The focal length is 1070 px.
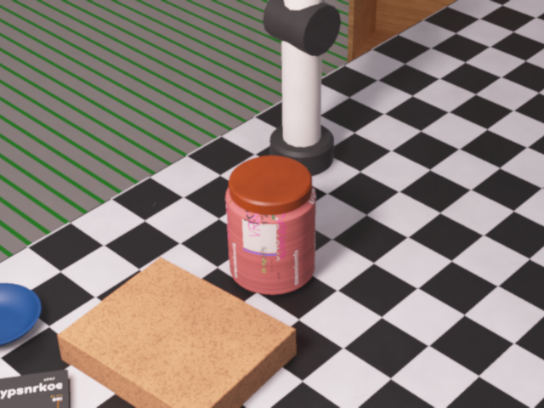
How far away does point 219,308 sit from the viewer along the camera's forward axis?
1.007 m

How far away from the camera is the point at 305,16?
110.7 centimetres

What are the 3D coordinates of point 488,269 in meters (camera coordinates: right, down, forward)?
(0.223, 0.068, 1.097)

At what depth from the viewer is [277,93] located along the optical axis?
281.0 cm

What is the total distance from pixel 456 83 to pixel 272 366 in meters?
0.567

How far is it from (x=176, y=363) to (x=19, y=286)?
8.12 inches

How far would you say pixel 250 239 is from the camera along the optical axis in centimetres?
102.7

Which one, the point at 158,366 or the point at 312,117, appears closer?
the point at 158,366

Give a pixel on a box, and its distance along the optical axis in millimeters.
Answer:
(177, 342), 973 millimeters

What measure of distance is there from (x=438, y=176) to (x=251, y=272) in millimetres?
292

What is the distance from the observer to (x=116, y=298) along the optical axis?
3.350 ft

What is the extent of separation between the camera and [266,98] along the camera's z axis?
2.794m

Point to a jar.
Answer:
[271,224]

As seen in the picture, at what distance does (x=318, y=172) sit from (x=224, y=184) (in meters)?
0.108

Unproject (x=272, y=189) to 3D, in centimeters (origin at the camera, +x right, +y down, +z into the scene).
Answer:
(0.0, -1.4, 101.8)

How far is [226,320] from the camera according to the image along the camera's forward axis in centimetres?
99.4

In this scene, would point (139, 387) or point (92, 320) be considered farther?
point (92, 320)

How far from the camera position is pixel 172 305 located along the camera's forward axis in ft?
3.321

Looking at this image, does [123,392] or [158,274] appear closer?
[123,392]
